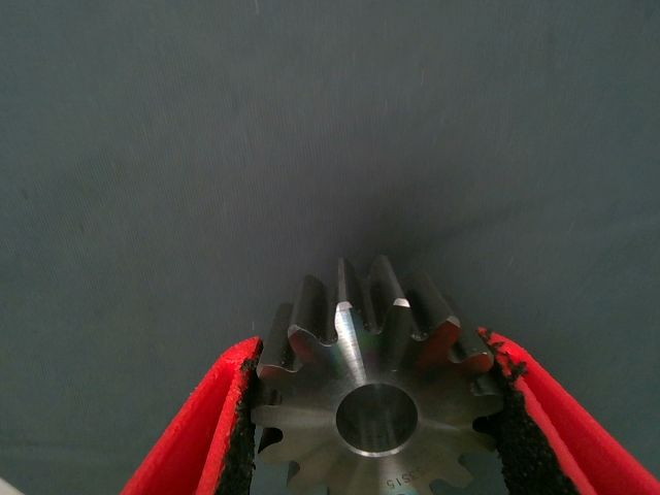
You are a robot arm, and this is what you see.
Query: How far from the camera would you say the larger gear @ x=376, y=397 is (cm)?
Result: The larger gear @ x=376, y=397 is at a depth of 7.8 cm.
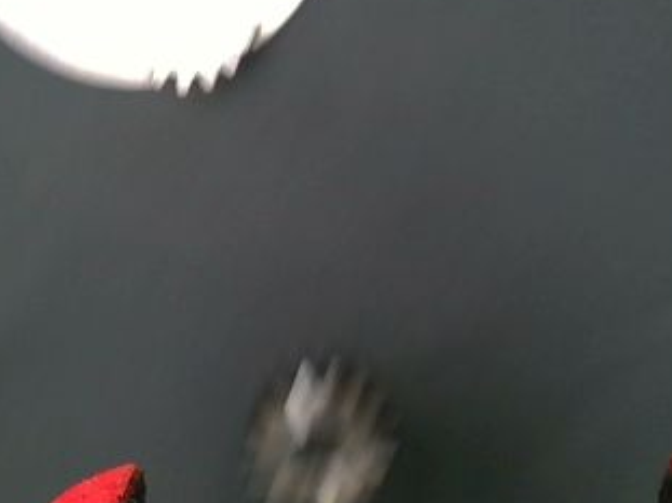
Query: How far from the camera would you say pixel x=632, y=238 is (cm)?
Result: Pixel x=632, y=238 is at a depth of 30.2 cm.
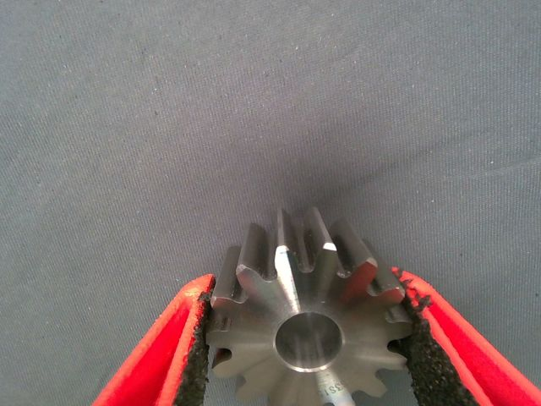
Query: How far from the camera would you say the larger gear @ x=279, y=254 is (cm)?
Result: The larger gear @ x=279, y=254 is at a depth of 7.1 cm.
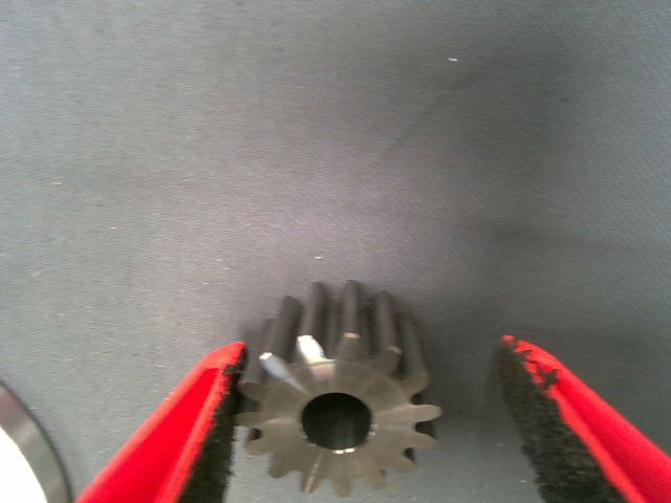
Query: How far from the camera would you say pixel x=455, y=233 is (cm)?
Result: Pixel x=455, y=233 is at a depth of 9.4 cm.
